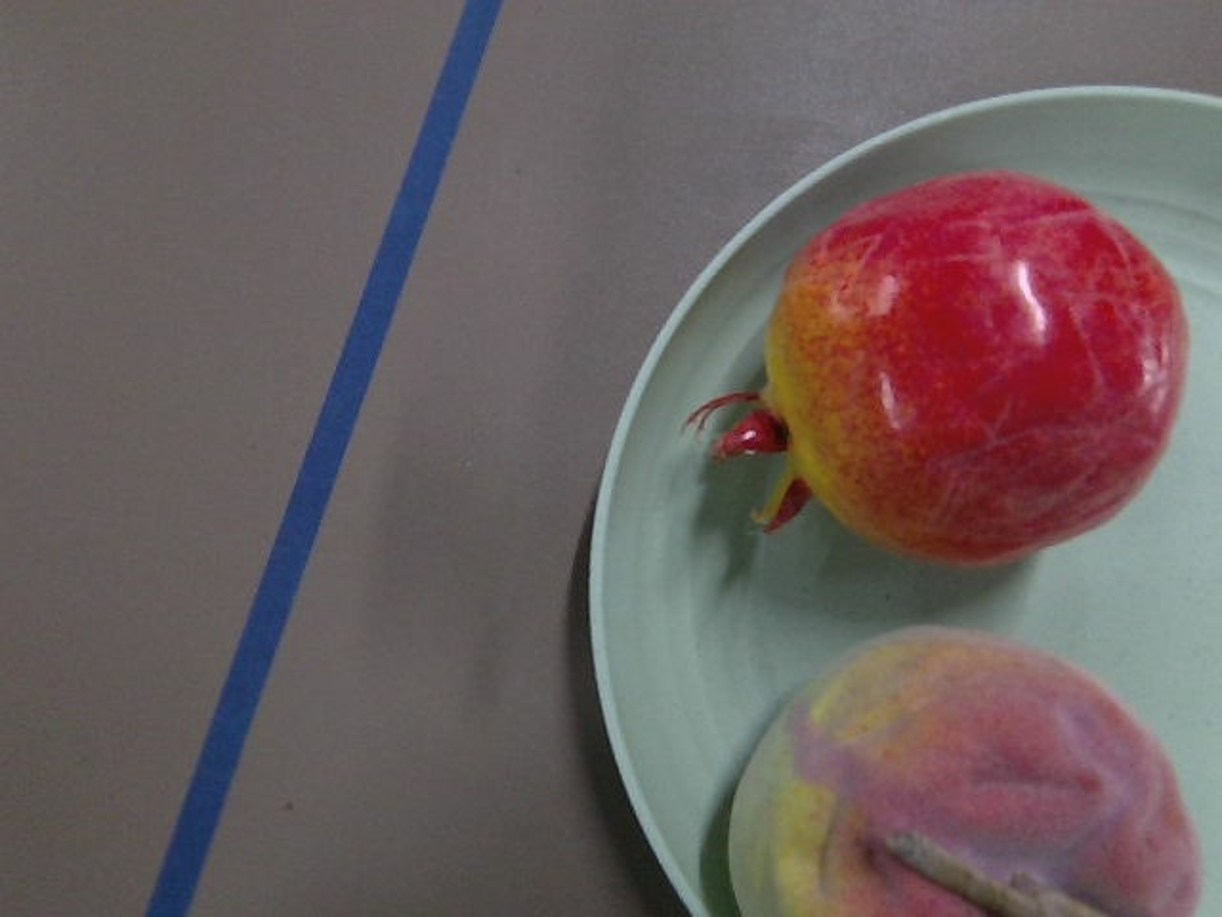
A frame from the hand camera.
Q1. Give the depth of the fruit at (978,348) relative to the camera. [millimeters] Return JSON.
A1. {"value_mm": 152}

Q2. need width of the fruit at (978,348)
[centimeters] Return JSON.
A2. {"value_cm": 7.7}

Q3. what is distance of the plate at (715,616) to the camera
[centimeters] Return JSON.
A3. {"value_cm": 21.1}

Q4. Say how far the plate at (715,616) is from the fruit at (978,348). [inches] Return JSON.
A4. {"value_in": 3.6}

